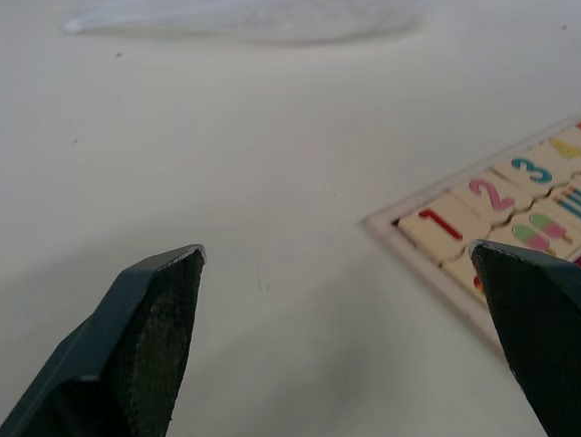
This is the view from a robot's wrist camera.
Query: Looking at this photo, would you say the spot at (368, 275) is nearer to the camera than the spot at (266, 15)? True or false?
Result: true
Query: Estimate the camera's range to the spot at (540, 350).
Result: about 7.3 centimetres
Query: whats closer to the camera the spot at (183, 284) or the spot at (299, 26)
Result: the spot at (183, 284)
Query: In this picture, how far from the camera is the spot at (359, 269)?
Result: about 15.8 centimetres
Query: Let me check the distance from the spot at (183, 284) to the spot at (540, 350).
Result: about 7.4 centimetres
Query: Can you estimate how far the spot at (359, 269) is from the spot at (368, 275)?
Result: about 0.4 centimetres
Query: Please report the distance between the lens and the spot at (547, 213).
Result: about 18.1 centimetres
